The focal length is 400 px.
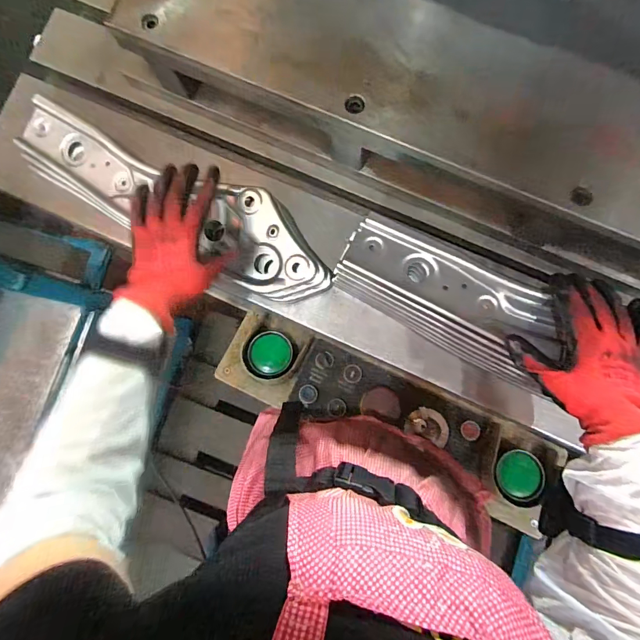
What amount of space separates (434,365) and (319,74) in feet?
1.197

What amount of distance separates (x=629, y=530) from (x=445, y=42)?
0.485 m

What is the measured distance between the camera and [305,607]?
21.4cm

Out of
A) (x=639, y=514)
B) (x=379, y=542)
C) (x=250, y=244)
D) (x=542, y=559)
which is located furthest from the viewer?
(x=250, y=244)

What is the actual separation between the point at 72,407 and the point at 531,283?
551mm

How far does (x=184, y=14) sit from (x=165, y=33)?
0.096 ft

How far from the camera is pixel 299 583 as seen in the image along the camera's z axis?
22.5 centimetres

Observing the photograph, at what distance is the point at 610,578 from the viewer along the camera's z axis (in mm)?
338

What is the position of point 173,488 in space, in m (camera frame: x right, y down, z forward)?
(-0.523, 0.604, 1.425)

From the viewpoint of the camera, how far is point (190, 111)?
54.2 centimetres

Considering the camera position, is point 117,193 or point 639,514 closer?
point 639,514

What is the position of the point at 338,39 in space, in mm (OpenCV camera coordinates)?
(19, -298, 423)

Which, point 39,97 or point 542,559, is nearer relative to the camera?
point 542,559

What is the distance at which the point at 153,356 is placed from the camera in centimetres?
40.0

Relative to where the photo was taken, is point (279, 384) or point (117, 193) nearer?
point (117, 193)

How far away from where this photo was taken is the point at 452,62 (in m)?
0.409

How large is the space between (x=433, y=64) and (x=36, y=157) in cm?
53.1

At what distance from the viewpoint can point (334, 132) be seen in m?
0.450

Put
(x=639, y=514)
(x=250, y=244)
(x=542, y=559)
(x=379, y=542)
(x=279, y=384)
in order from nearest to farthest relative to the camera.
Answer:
(x=379, y=542)
(x=639, y=514)
(x=542, y=559)
(x=250, y=244)
(x=279, y=384)

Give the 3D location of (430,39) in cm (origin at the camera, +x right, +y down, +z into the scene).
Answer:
(11.3, -28.7, 40.7)

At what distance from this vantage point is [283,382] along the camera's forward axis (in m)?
0.647

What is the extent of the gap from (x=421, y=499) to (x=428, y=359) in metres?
0.181

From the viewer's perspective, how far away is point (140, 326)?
382 millimetres
